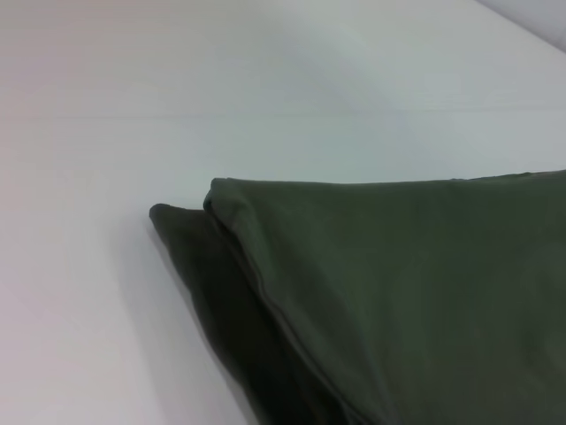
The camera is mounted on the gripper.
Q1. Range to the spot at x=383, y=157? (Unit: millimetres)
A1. Looks like 470 millimetres.

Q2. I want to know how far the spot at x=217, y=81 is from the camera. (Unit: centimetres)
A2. Roughly 50.3 centimetres from the viewpoint.

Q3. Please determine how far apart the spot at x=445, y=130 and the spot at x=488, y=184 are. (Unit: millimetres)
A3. They're about 107 millimetres apart.

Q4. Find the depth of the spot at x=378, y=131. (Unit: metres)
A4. Somewhere near 0.508 metres.

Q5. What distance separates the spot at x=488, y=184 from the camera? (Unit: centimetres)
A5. Roughly 45.8 centimetres from the viewpoint.

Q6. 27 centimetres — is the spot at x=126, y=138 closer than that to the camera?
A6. no

